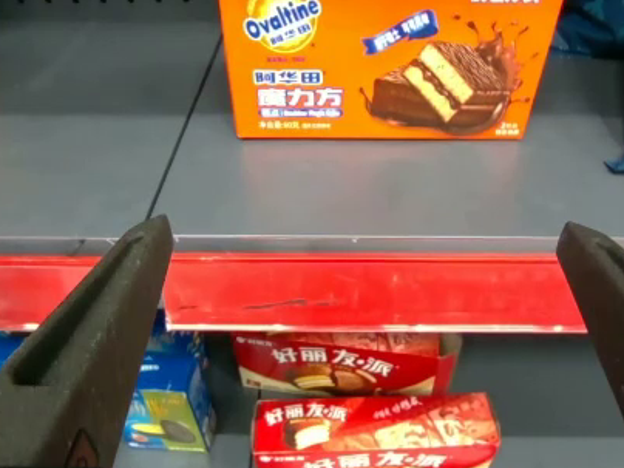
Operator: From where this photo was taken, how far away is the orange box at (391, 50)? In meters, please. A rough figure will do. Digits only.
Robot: 0.27
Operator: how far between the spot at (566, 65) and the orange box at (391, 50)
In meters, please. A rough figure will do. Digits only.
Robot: 0.18
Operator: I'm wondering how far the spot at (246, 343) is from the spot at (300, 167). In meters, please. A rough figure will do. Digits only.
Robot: 0.34
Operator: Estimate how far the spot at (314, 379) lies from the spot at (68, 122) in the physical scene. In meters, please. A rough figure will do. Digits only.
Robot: 0.40
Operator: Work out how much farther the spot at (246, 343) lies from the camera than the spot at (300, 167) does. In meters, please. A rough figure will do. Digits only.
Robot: 0.29
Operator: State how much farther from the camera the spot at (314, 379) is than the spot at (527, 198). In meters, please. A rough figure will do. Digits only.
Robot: 0.34
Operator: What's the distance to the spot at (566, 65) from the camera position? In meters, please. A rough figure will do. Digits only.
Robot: 0.37
